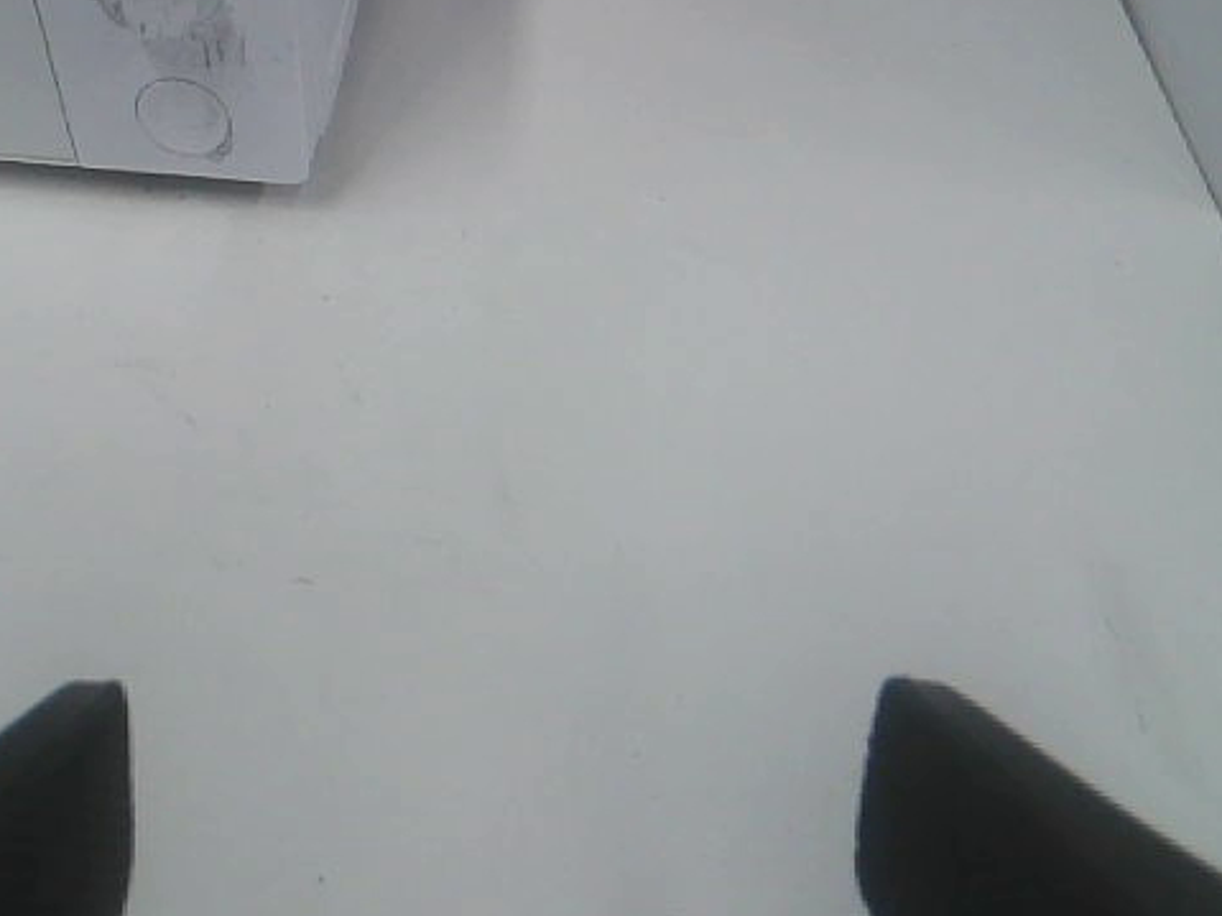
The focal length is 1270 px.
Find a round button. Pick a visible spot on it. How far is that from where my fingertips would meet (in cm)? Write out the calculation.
Where the fingertips would meet: at (504, 772), depth: about 12.0 cm
Round button: at (182, 113), depth: about 49.2 cm
Forward = object depth - fingertip depth = 49.2 - 12.0 = 37.2 cm
Right of the fingertips: about -12.3 cm
Down from the fingertips: about -15.7 cm
Straight-line distance = sqrt(forward^2 + right^2 + down^2) = sqrt(37.2^2 + (-12.3)^2 + (-15.7)^2) = 42.2 cm
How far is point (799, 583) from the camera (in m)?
0.42
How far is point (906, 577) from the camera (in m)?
0.43
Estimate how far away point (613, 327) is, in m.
0.50
